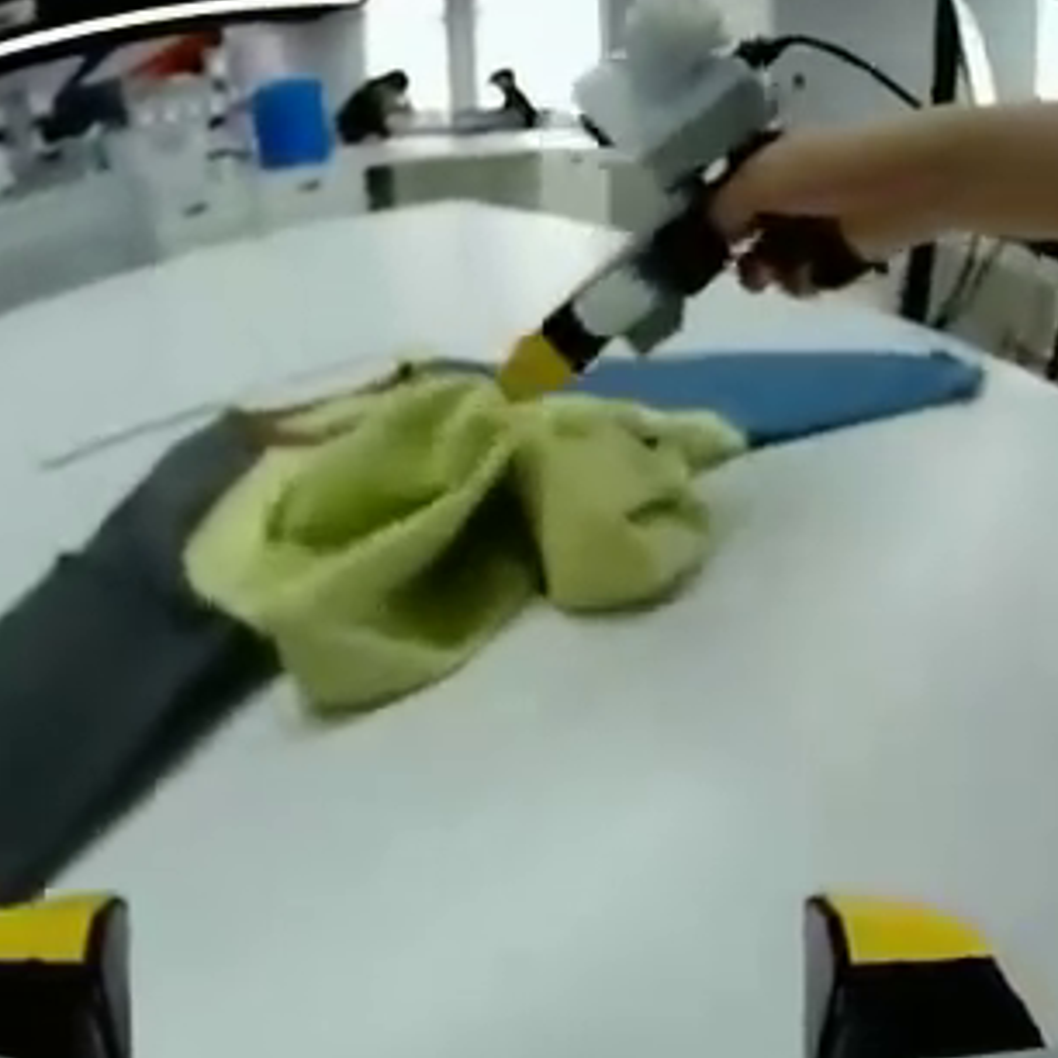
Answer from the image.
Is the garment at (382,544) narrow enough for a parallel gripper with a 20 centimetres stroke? Yes.
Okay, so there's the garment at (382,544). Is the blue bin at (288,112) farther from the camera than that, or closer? Farther.
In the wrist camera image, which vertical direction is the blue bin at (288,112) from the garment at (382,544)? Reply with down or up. Up.
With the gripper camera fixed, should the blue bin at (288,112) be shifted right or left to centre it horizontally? Right.
